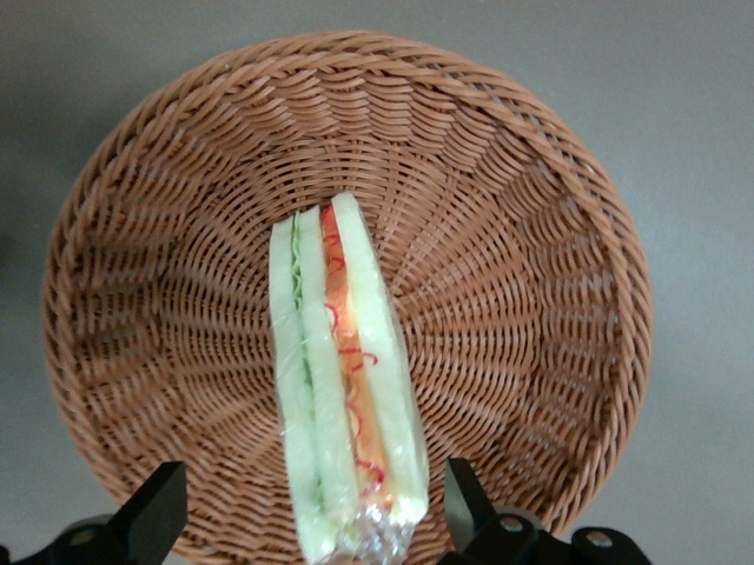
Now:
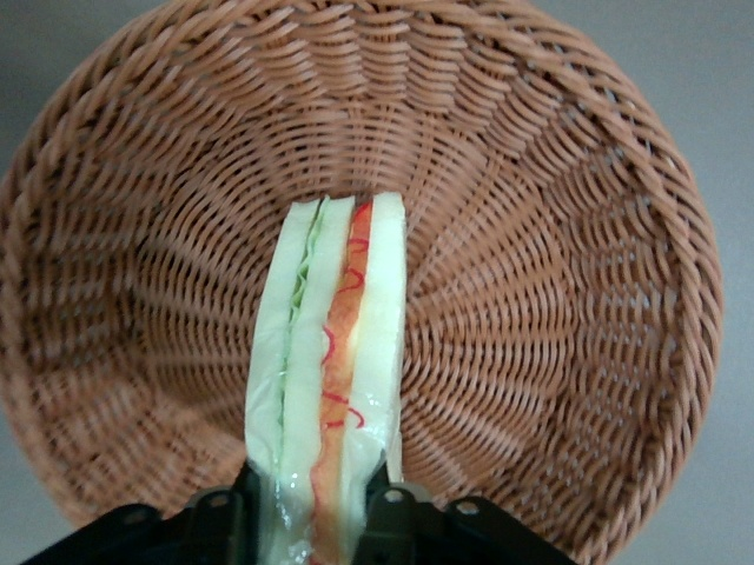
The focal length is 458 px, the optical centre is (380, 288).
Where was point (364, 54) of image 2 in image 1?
[331, 103]
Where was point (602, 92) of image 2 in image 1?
[527, 117]
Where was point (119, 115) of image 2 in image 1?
[138, 173]
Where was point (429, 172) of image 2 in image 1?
[397, 191]
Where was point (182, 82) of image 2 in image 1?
[186, 141]
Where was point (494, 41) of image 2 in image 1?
[432, 86]
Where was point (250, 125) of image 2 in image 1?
[244, 167]
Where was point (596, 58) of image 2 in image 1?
[518, 91]
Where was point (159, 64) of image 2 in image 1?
[167, 130]
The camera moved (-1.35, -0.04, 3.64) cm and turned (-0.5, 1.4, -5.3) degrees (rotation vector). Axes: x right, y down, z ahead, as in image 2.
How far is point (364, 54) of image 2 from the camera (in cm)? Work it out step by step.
In image 1: (331, 103)
Lens distortion: small
Without the rotation = (331, 103) rotated by (0.5, -1.4, 5.3) degrees = (337, 94)
Disparity in y = 94 - 54 = 40 px
Pixels from centre = 94 - 288 = -194 px
Depth = (focal length * move down - pixels from centre * move ahead) / disparity = (458 * (-0.04) - (-194) * 3.64) / 40 = (-18.32 - (-706.16)) / 40 = 687.84 / 40 = 17.2 cm
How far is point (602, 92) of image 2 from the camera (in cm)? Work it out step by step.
In image 1: (527, 117)
Lens distortion: small
Without the rotation = (527, 117) rotated by (0.5, -1.4, 5.3) degrees = (530, 128)
Disparity in x = 530 - 602 = -72 px
Pixels from centre = 530 - 380 = 150 px
Depth = (focal length * move right - pixels from centre * move ahead) / disparity = (458 * (-1.35) - 150 * 3.64) / (-72) = (-618.3 - 546) / (-72) = -1164.3 / (-72) = 16.2 cm
